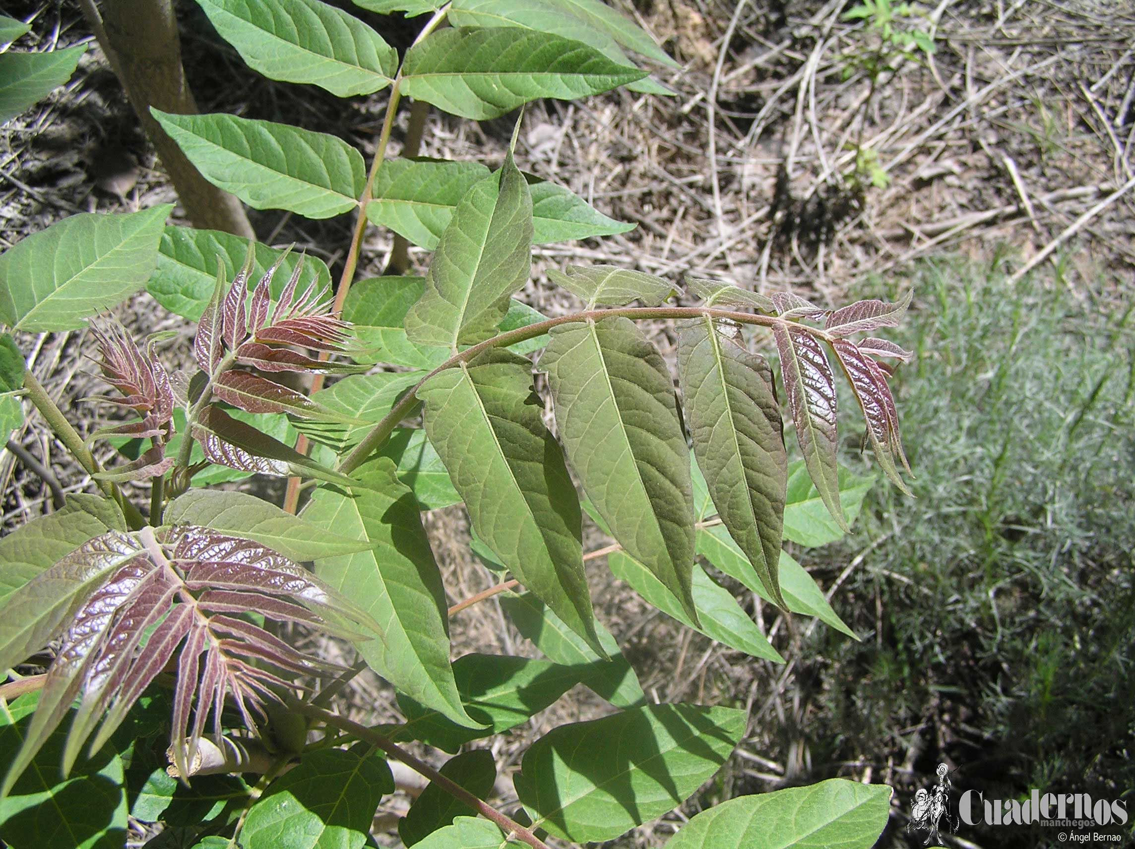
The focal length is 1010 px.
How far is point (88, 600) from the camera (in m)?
0.263
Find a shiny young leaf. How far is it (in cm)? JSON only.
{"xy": [627, 442], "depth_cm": 29.5}
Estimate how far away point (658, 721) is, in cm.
38.7
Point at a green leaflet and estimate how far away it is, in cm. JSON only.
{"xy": [513, 479], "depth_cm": 30.0}
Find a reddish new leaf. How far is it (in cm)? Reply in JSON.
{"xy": [812, 411], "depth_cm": 30.5}
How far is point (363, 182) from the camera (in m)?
0.430
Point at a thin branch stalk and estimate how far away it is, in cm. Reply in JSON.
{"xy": [539, 331], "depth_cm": 32.0}
